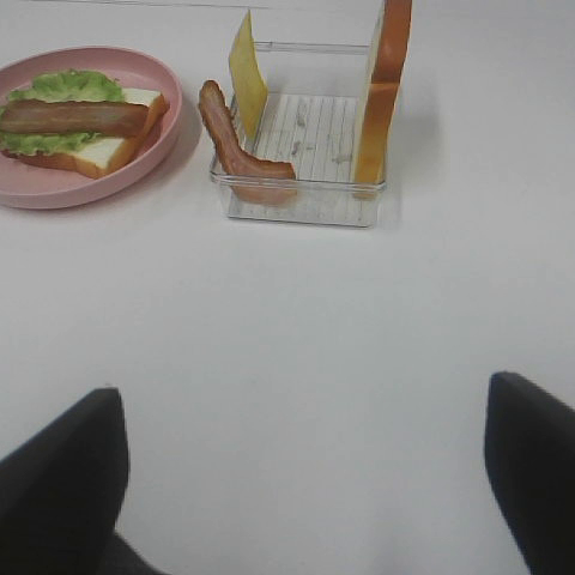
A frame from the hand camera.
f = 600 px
Current distance from fingertips to the crust at x=373, y=126, in inches?
13.5
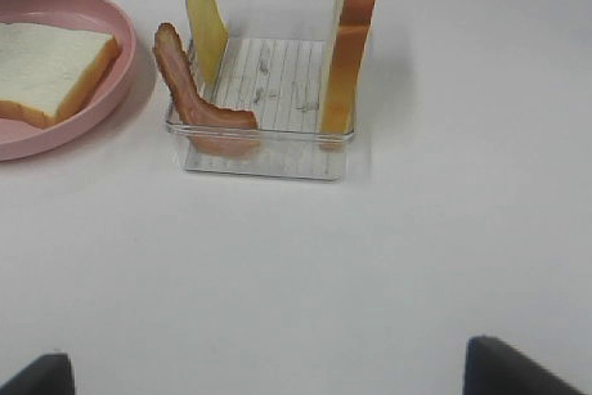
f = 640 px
Current distance from fingertips to the bacon strip at x=196, y=111, in inches?
14.2
